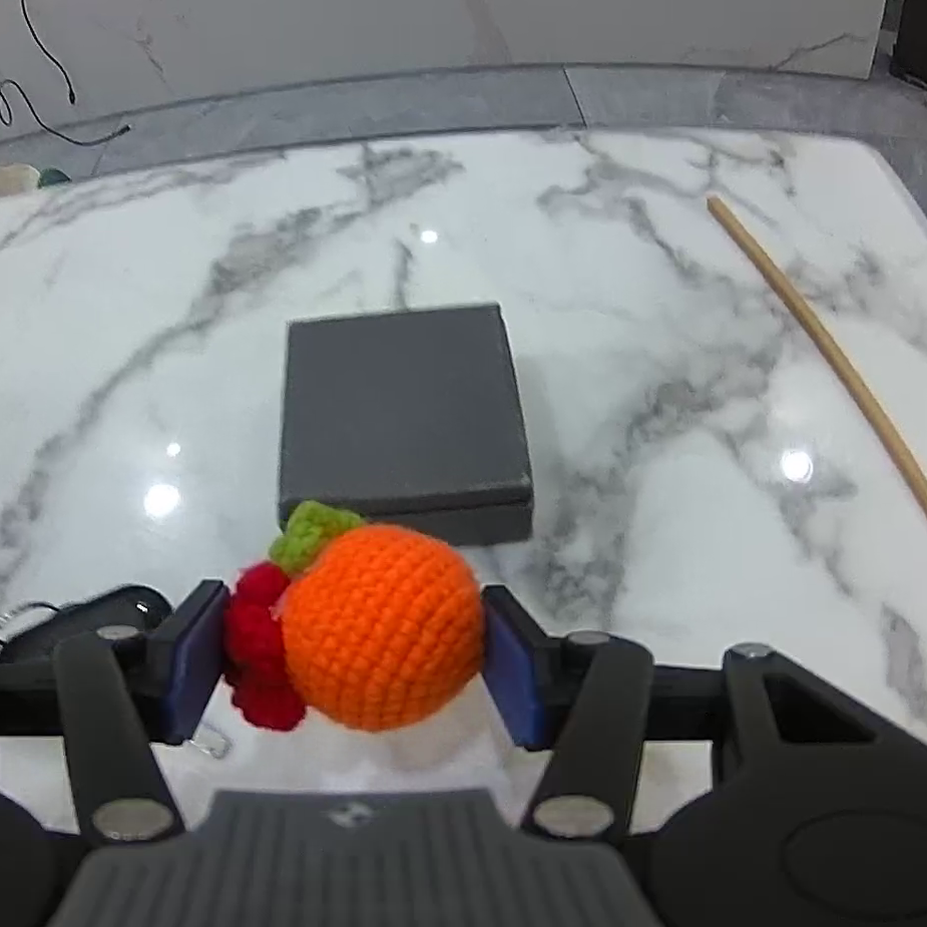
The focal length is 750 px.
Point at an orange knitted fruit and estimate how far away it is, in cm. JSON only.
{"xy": [381, 624], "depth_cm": 11.8}
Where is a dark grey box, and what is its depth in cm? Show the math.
Pixel: (404, 416)
Edges: (281, 436), (522, 422)
Span in pixels = sqrt((522 - 281)^2 + (436 - 422)^2) = 241 px
True span ≈ 7.2 cm
Distance from the camera = focal length * true span / span in pixels = 750 * 7.2 / 241 = 22.4 cm
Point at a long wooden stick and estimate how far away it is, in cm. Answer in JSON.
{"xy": [721, 212], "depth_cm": 30.1}
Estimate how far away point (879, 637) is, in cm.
18.8
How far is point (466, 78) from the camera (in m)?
1.168
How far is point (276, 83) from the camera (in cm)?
122.1
